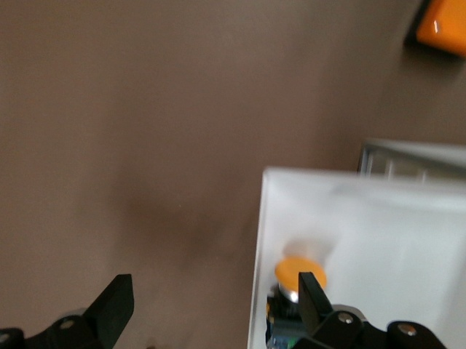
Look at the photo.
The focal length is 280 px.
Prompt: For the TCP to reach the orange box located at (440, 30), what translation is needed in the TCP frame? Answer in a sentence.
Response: It needs 0.247 meters to the right, 0.205 meters up and 0.176 meters forward.

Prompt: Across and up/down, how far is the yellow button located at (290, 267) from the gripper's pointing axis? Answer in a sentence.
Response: In the tool frame, pointing the fingers straight at the yellow button located at (290, 267) calls for a shift of 0.057 meters to the right and 0.024 meters down.

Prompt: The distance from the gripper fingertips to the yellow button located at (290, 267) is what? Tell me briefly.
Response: 0.091 meters, roughly.

